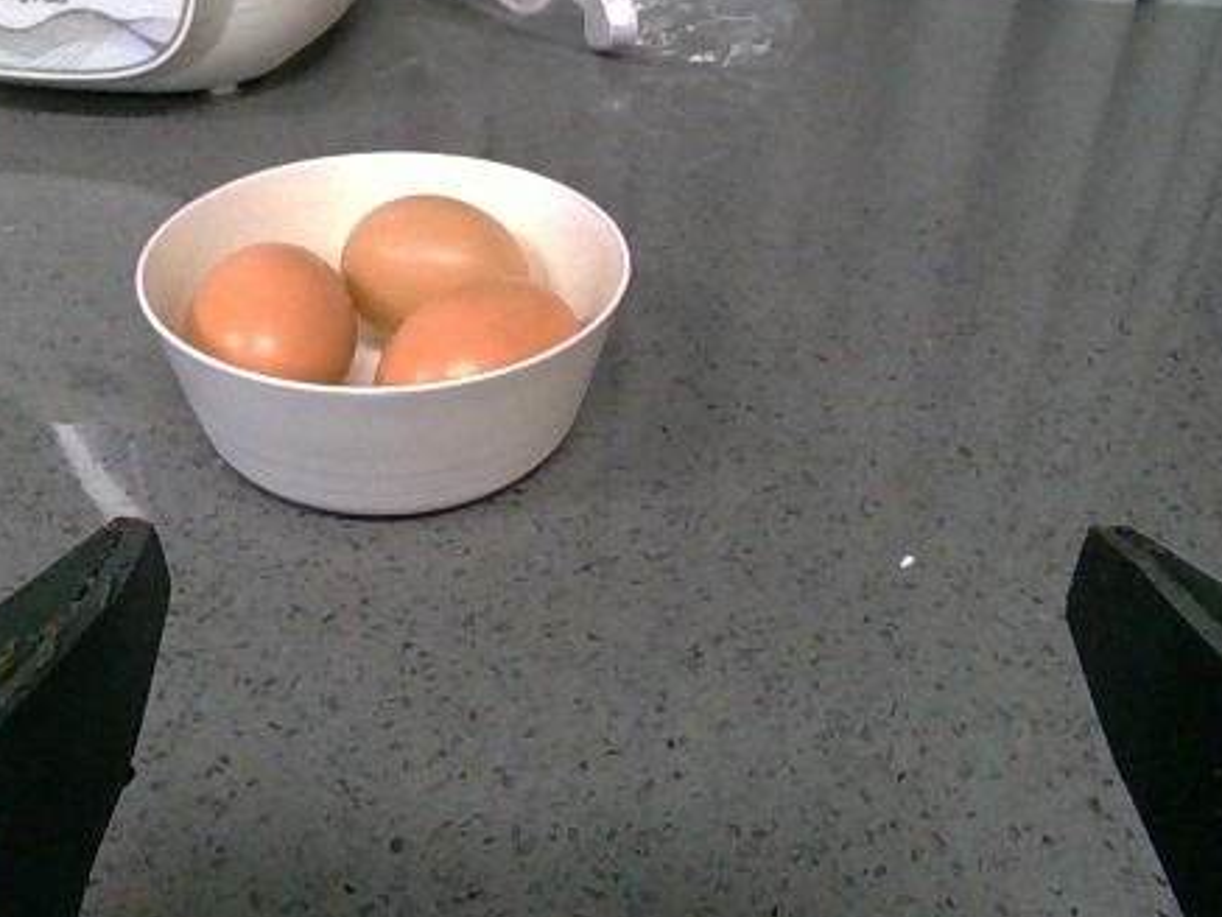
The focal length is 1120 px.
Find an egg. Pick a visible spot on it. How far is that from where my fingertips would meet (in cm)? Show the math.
Where the fingertips would meet: at (596, 554), depth ≈ 10.0 cm
Egg: at (272, 311), depth ≈ 25.9 cm
Forward = object depth − fingertip depth = 25.9 − 10.0 = 15.9 cm
Right of the fingertips ≈ -6.3 cm
Down from the fingertips ≈ -2.1 cm
Total distance = √(forward² + right² + down²) = √(15.9² + (-6.3)² + (-2.1)²) = 17.2 cm
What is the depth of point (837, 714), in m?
0.213
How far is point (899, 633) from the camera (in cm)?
23.1
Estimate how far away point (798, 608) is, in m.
0.237
